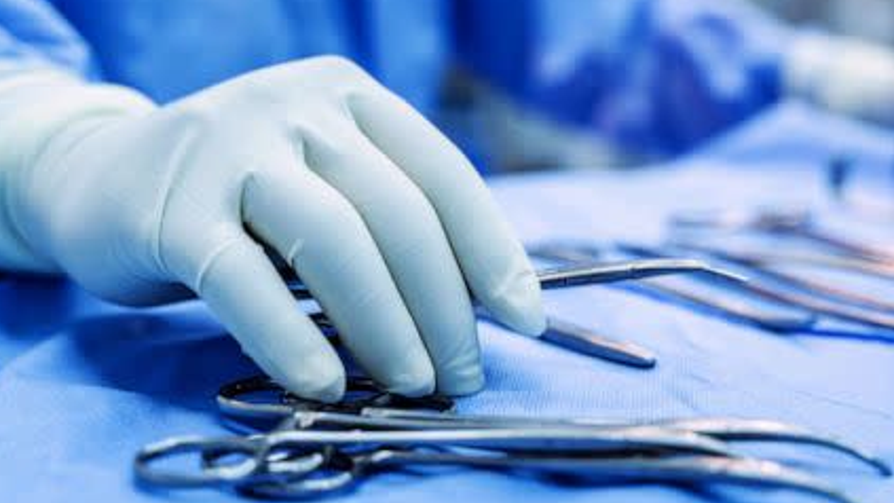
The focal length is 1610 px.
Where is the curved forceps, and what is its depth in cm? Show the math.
Location: (504, 421)
Opposite edges: (218, 402), (890, 472)
Apparent size = √((890 − 218)² + (472 − 402)²) = 676 px
True size ≈ 18.6 cm
Depth = focal length × true size / apparent size = 1610 × 18.6 / 676 = 44.3 cm
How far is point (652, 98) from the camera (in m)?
0.992
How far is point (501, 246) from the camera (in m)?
0.485
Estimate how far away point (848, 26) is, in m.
1.304
